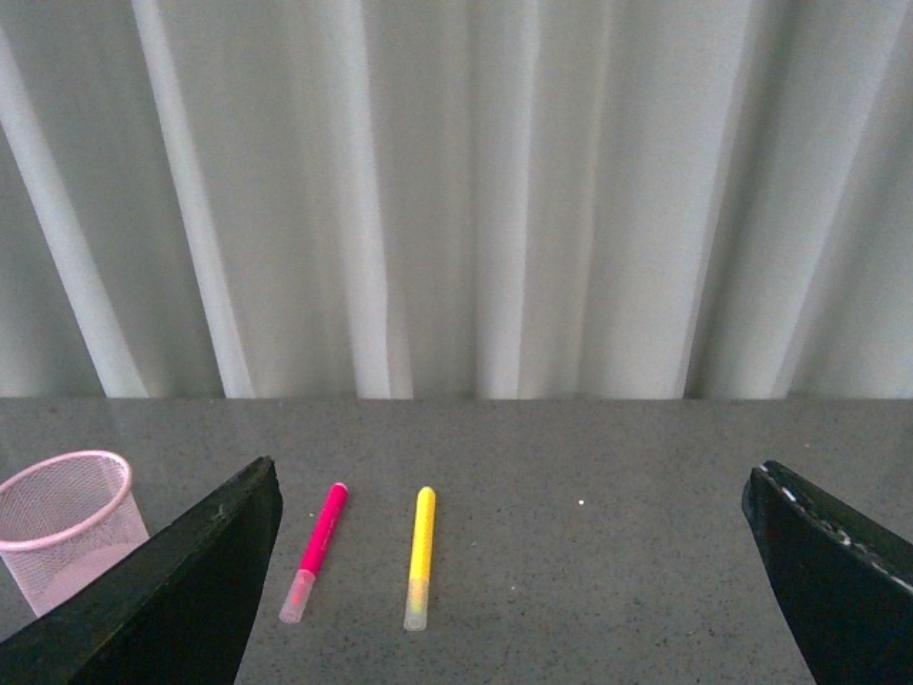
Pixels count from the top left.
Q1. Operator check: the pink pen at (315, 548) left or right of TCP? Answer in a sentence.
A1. Relative to the end effector, the pink pen at (315, 548) falls on the left.

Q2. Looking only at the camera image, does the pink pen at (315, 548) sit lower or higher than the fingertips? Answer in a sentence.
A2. In the camera image, the pink pen at (315, 548) appears lower than the fingertips.

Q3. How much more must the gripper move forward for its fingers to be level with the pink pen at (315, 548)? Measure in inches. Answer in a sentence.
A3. The fingertips would draw even with the pink pen at (315, 548) after a forward move of 9.2 in.

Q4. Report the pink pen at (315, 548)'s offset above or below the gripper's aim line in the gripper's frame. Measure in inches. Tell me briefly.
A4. It's 11.5 in down.

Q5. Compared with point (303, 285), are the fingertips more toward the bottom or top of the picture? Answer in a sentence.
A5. The fingertips are nearer the bottom of the picture than point (303, 285).

